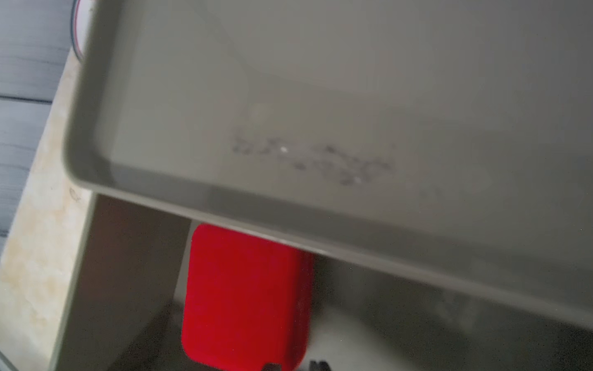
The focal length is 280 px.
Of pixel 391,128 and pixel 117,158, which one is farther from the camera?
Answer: pixel 117,158
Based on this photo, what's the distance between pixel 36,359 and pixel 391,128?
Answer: 0.581 metres
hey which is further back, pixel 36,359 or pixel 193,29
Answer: pixel 36,359
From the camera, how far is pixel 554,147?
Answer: 0.056 metres
